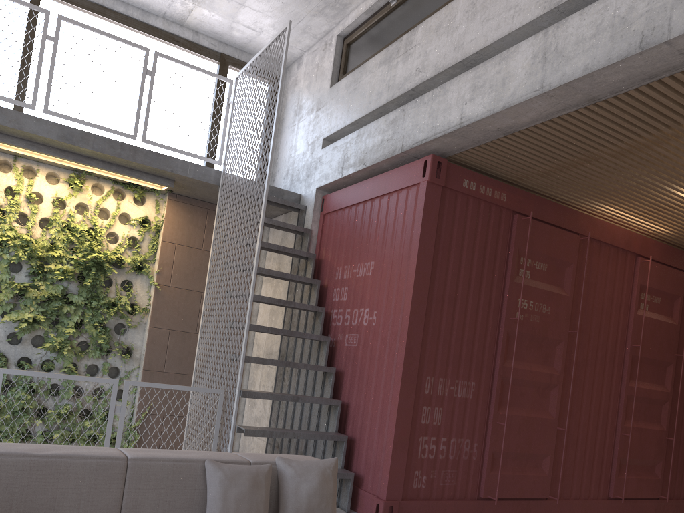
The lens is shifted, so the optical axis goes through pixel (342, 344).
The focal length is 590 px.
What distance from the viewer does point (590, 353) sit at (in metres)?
6.04

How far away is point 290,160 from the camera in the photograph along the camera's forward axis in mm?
7196

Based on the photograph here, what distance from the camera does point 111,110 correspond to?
666cm

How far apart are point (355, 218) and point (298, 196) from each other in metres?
1.19

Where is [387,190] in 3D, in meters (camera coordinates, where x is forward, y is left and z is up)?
(5.37, -0.42, 1.42)

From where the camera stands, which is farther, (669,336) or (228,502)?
(669,336)

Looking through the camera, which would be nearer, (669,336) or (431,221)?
(431,221)

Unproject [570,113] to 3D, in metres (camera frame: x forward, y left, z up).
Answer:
(3.97, -1.55, 1.57)

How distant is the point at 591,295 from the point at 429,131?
2.55 meters

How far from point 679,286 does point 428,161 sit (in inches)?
148

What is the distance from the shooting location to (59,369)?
6464 mm

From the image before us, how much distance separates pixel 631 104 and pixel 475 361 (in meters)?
2.35

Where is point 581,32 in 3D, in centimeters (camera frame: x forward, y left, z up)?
(354, -145, 189)

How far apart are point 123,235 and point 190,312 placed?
115cm

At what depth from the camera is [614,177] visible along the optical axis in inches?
197

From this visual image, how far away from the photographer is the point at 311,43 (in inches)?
276

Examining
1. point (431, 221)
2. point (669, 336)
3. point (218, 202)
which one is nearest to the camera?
point (431, 221)

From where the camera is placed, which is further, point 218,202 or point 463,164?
point 218,202

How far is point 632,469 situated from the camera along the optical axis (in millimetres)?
6451

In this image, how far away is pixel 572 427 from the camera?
234 inches

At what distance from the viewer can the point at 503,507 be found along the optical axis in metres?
5.46

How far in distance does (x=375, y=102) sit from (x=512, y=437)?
3.42 meters

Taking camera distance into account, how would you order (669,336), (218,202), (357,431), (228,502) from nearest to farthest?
(228,502) < (357,431) < (218,202) < (669,336)
